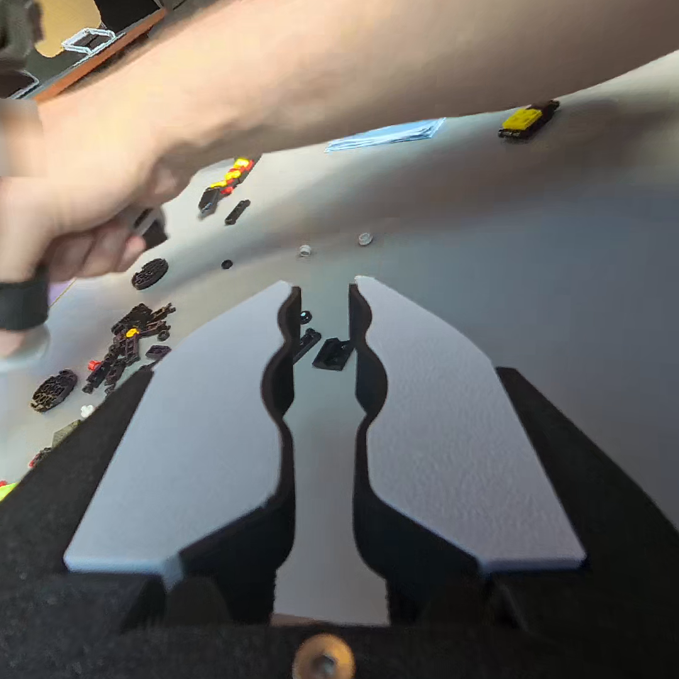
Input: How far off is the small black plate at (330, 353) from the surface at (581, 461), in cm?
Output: Looks like 16.9 cm.
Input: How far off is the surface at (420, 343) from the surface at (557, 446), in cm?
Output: Looks like 3.2 cm.
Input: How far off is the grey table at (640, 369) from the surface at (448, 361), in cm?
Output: Looks like 11.4 cm.
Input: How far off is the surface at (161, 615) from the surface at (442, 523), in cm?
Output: Looks like 3.7 cm.
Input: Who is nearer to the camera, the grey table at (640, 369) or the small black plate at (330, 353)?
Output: The grey table.
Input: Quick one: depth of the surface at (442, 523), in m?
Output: Approximately 0.069 m.
